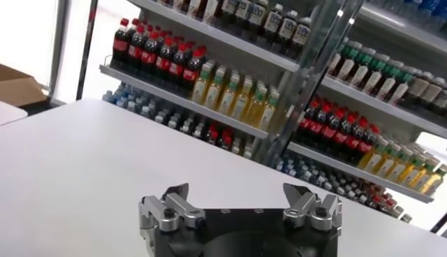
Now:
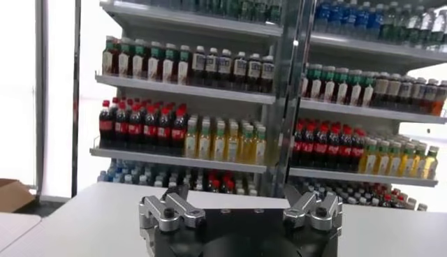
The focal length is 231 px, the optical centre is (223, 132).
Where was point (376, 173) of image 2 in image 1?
[374, 173]
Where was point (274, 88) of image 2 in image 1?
[302, 56]
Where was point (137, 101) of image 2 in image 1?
[158, 29]
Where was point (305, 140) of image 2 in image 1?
[315, 120]
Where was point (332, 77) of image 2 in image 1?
[369, 61]
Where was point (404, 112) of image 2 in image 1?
[431, 121]
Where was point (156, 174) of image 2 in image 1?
[160, 109]
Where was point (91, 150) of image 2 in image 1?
[101, 67]
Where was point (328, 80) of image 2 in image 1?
[363, 64]
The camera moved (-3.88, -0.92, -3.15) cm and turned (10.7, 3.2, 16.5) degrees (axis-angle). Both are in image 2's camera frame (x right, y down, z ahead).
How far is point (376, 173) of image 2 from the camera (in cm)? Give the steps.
In image 1: (374, 173)
Lens distortion: small
Corrected for the turn = (374, 173) rotated by (-10.7, -3.2, -16.5) degrees = (372, 173)
Disparity in x = 372 − 376 = -4 px, too small to triangulate
Estimated depth ≈ 126.5 cm
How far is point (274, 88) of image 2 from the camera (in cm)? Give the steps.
In image 1: (302, 56)
Lens distortion: small
Corrected for the turn = (302, 56) rotated by (-10.7, -3.2, -16.5) degrees = (267, 86)
Disparity in x = 267 − 274 = -7 px, too small to triangulate
Estimated depth ≈ 117.2 cm
